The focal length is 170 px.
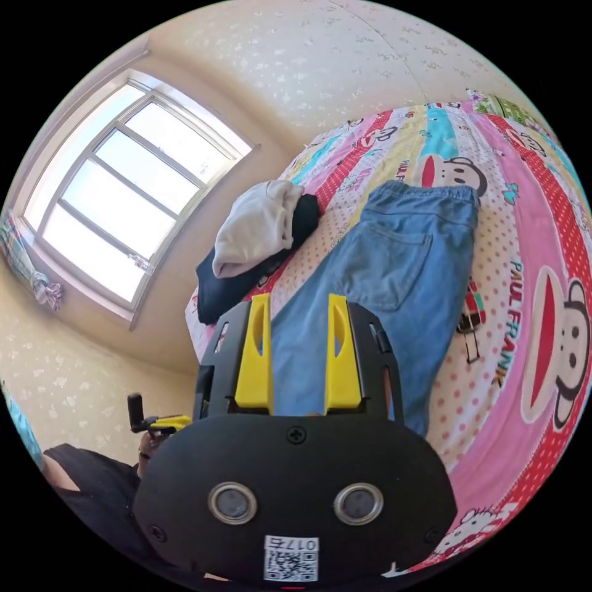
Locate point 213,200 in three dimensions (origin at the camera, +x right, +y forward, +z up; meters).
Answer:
(-0.688, 1.193, 0.860)

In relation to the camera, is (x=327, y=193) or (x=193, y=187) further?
(x=193, y=187)

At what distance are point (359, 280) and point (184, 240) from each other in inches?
56.52

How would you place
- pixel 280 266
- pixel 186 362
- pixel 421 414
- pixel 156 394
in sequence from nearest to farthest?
pixel 421 414, pixel 280 266, pixel 156 394, pixel 186 362

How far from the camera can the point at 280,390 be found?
0.930 ft

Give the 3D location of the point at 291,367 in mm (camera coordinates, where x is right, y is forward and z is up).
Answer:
(-7, 292, -113)

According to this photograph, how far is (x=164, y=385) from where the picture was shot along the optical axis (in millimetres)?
1149

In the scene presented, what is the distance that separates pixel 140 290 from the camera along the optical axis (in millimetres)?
1093

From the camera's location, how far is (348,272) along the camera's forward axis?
0.971 ft

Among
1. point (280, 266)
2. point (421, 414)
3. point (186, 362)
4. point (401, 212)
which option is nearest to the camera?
point (421, 414)

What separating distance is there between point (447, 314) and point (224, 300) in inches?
22.61

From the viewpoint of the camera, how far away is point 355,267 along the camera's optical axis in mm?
290

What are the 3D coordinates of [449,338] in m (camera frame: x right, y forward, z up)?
(0.183, 0.155, -0.042)

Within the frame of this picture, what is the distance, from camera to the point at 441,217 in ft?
0.692

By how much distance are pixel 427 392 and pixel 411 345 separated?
0.062m

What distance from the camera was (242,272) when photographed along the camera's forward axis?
47.3cm

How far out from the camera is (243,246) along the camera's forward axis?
0.425 m

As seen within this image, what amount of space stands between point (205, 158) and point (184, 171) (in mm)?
249

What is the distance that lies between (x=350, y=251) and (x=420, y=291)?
0.486 feet

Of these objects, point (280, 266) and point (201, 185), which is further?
point (201, 185)

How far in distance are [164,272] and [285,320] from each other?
135.6 cm

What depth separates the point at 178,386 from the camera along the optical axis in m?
1.277
